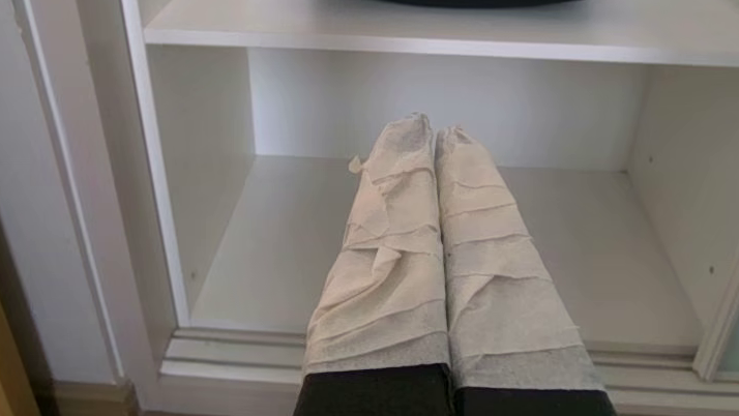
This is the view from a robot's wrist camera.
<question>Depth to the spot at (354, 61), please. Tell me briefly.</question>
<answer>Close to 114.9cm.</answer>
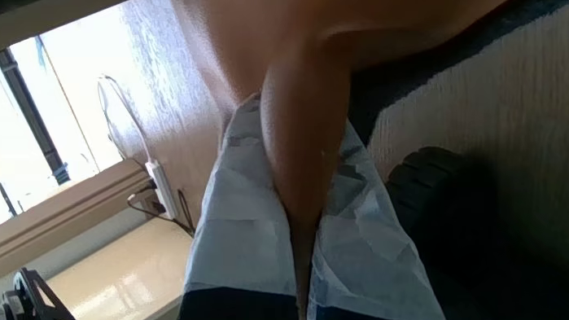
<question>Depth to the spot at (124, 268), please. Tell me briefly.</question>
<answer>Close to 153.2cm.</answer>
